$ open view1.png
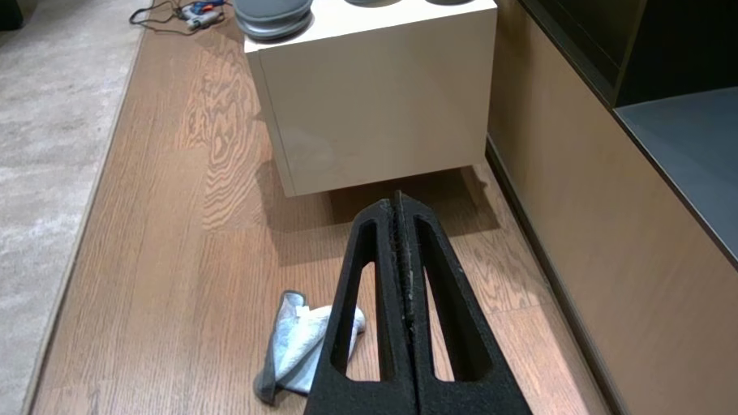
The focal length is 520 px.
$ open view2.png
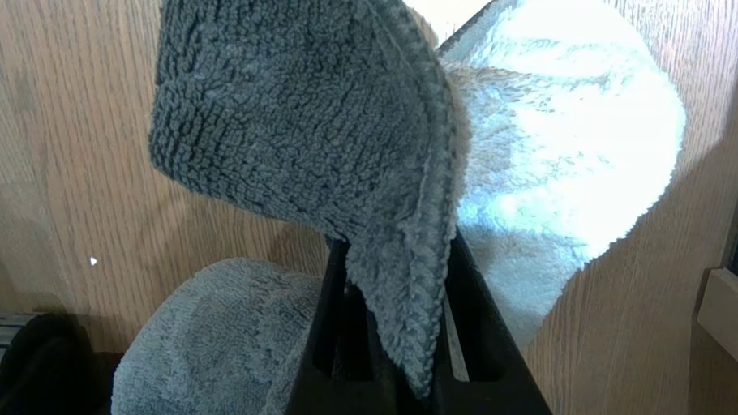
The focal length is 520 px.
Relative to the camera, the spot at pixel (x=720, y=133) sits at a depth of 458 mm.
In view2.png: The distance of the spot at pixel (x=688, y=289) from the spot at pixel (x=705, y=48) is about 226 mm.
